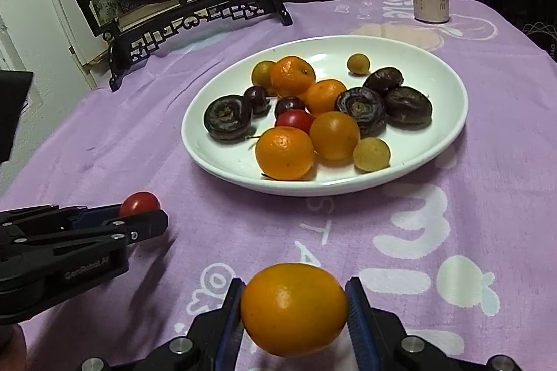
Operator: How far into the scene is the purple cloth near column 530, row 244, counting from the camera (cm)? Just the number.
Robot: 15.4
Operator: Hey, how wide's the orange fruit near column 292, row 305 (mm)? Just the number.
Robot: 38
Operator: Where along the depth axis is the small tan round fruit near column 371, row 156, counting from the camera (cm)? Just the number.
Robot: 19.9
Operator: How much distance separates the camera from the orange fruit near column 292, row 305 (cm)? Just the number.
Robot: 9.7
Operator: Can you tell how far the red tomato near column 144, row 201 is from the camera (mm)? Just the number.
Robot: 200
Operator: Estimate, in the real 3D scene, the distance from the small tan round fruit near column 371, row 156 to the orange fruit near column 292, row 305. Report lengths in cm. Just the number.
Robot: 13.1
